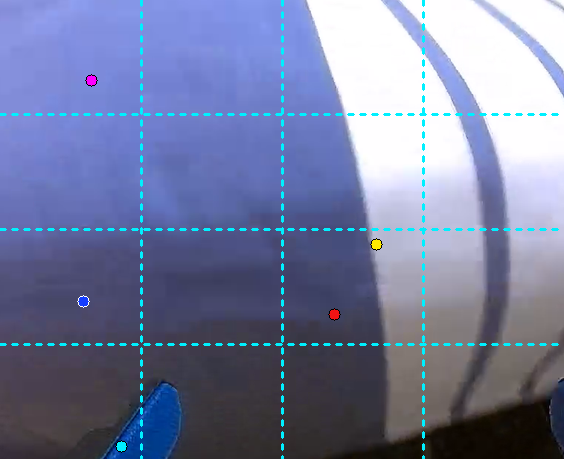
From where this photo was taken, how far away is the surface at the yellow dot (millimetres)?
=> About 160 mm
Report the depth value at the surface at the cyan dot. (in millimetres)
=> About 80 mm
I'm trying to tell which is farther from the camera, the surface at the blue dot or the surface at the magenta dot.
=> The surface at the magenta dot
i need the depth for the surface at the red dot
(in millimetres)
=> About 168 mm
